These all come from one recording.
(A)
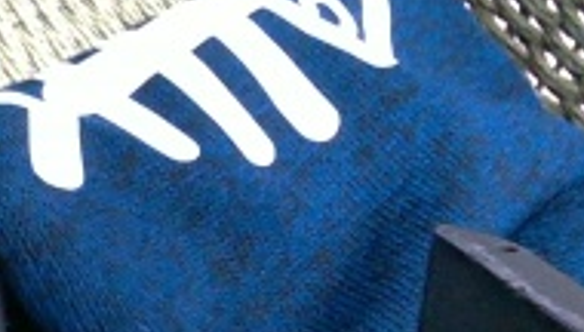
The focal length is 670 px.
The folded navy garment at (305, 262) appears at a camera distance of 5 inches.
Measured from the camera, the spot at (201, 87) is 6 inches away.
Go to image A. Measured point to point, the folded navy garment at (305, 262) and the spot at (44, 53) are 6 inches apart.
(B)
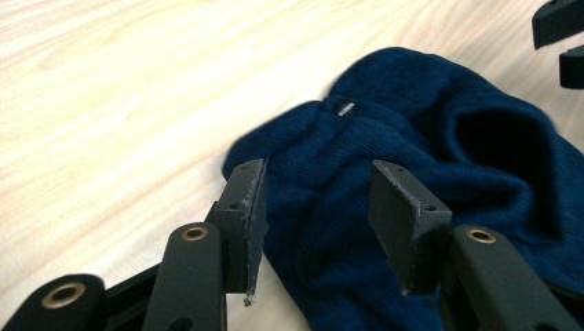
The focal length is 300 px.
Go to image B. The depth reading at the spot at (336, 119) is 7 inches.
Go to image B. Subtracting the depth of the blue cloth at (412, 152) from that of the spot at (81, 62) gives 2 inches.
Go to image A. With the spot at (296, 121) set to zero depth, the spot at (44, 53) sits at 4 inches.
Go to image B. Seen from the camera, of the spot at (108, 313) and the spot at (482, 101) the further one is the spot at (482, 101).
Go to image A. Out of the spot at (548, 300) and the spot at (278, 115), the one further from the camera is the spot at (278, 115).
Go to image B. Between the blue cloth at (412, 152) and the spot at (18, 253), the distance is 8 inches.
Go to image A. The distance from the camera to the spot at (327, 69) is 7 inches.
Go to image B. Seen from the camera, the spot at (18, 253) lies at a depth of 5 inches.
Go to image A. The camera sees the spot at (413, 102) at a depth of 7 inches.
